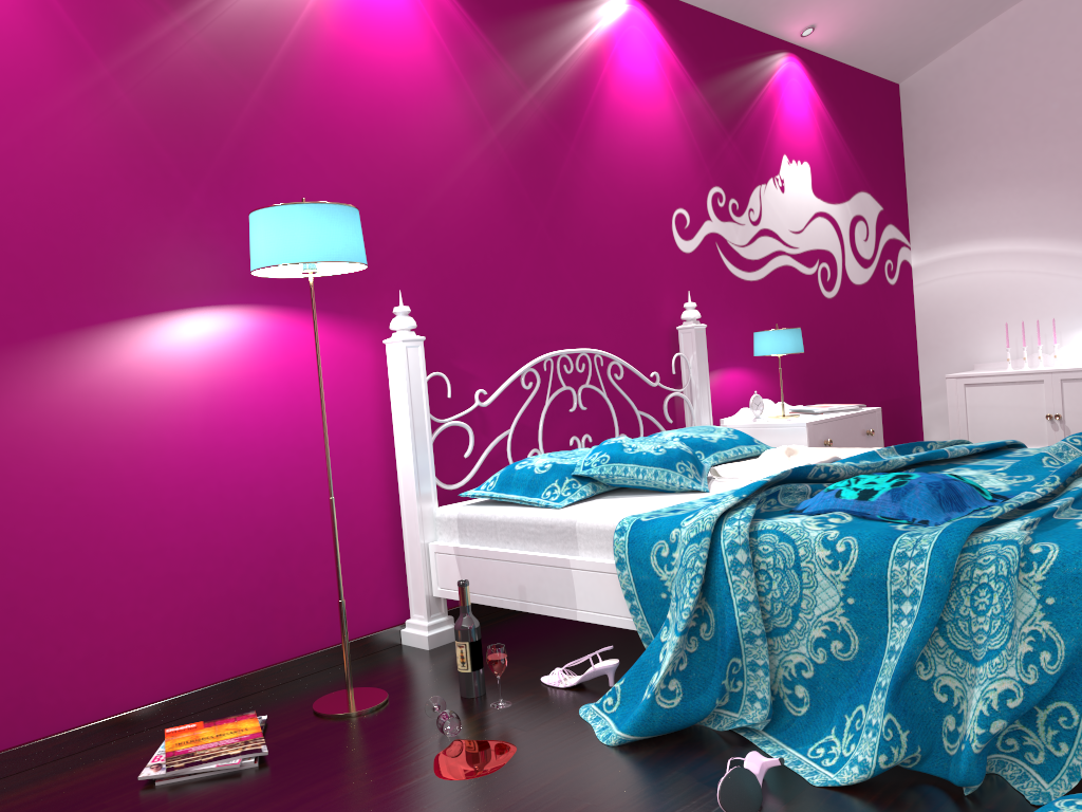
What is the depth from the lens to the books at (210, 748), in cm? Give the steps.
Edges: (152, 775), (268, 751)
Real size parallel to the image plane ≈ 28.8 cm
Size in pixels = √((268 − 152)² + (775 − 751)²) = 118 px
Focal length ≈ 940 px
Distance = focal length × real size / size in pixels = 940 × 28.8 / 118 = 229.4 cm
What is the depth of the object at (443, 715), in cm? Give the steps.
Edges: (428, 699), (459, 733)
Real size parallel to the image plane ≈ 11.1 cm
Size in pixels = √((459 − 428)² + (733 − 699)²) = 46 px
Distance = focal length × real size / size in pixels = 940 × 11.1 / 46 = 226.8 cm
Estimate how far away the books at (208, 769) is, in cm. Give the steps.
Edges: (149, 770), (258, 763)
Real size parallel to the image plane ≈ 26.3 cm
Size in pixels = √((258 − 149)² + (770 − 763)²) = 109 px
Distance = focal length × real size / size in pixels = 940 × 26.3 / 109 = 226.8 cm
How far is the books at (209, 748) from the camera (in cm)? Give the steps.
Edges: (165, 754), (263, 733)
Real size parallel to the image plane ≈ 24.2 cm
Size in pixels = √((263 − 165)² + (754 − 733)²) = 100 px
Distance = focal length × real size / size in pixels = 940 × 24.2 / 100 = 227.5 cm
